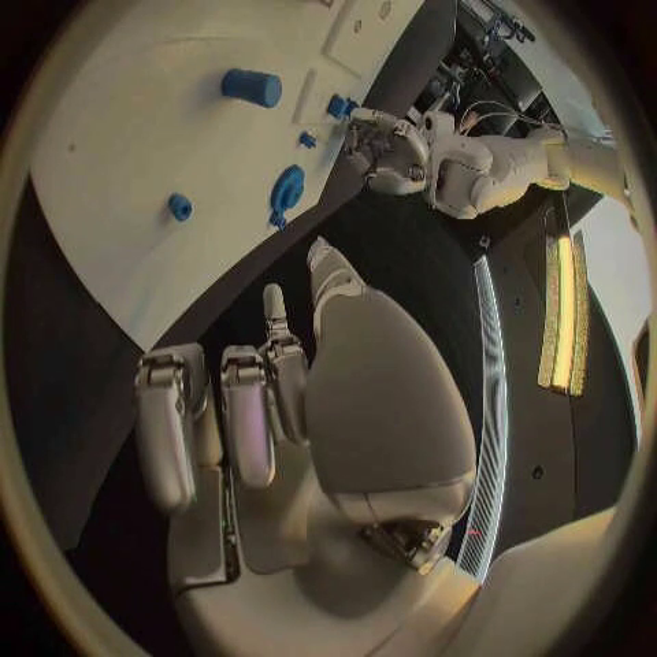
Which of the two, the gear at pixel (285, 192) or pixel (207, 214), is further from the camera? Answer in a sentence. The more distant is the gear at pixel (285, 192).
Nearer to camera: pixel (229, 169), or pixel (299, 167)? Answer in a sentence. Pixel (229, 169) is closest.
Depth reading at pixel (200, 290)? Tell me briefly. Somewhere near 21.1 cm.
